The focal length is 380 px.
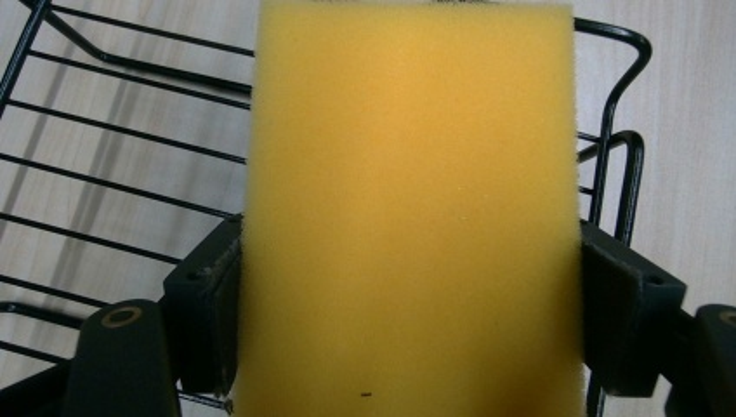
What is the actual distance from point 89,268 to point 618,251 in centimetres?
17.3

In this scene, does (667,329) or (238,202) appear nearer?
(667,329)

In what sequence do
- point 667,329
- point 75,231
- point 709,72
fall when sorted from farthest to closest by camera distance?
point 709,72, point 75,231, point 667,329

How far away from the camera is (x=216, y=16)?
0.159 metres

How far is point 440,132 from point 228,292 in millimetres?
50

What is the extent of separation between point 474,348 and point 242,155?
4.62 inches

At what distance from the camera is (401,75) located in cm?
7.1

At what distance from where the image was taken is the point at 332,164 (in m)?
0.070

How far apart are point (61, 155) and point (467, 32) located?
0.163 meters

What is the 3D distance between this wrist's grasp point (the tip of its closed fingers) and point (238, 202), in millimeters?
71

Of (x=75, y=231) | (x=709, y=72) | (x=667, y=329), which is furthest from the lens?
(x=709, y=72)

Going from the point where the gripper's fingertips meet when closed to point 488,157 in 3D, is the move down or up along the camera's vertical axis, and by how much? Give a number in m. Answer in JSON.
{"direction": "up", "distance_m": 0.017}

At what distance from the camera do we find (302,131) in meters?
0.071

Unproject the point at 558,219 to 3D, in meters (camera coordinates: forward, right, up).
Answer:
(0.074, 0.038, -0.002)

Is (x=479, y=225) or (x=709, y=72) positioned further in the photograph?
(x=709, y=72)

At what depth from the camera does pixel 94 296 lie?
0.143 m

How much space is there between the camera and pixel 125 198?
0.486ft

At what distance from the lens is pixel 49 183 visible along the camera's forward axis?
0.488ft

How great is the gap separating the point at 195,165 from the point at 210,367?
0.103 m

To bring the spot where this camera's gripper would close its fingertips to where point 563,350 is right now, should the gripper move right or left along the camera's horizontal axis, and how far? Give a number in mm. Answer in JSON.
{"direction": "right", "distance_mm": 29}

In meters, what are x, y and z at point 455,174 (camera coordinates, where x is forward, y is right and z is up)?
(0.071, 0.016, 0.006)

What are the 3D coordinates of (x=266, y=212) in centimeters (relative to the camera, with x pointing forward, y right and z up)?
(7.3, -2.0, -0.1)

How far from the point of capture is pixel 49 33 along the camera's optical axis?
0.514 feet

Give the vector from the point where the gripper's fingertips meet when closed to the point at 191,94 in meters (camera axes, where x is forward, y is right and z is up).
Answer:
(0.030, -0.077, 0.051)

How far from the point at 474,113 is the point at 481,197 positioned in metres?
0.016

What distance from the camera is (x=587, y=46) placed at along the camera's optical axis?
16.0 centimetres
